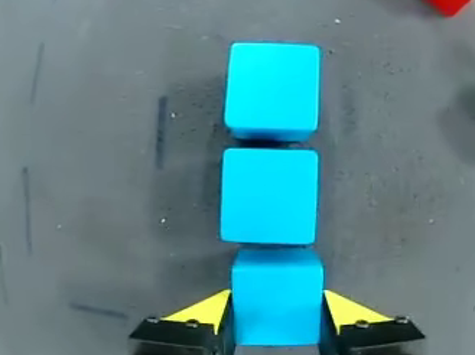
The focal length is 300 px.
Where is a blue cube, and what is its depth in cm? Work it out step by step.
Location: (273, 78)
Endpoints: (227, 90), (318, 93)
Size in pixels = √((318 − 227)² + (93 − 90)²) = 91 px
True size ≈ 2.9 cm
Distance from the camera = focal length × true size ÷ size in pixels = 300 × 2.9 ÷ 91 = 9.6 cm
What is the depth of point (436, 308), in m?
0.13
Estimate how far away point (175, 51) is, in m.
0.12
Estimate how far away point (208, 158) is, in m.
0.12
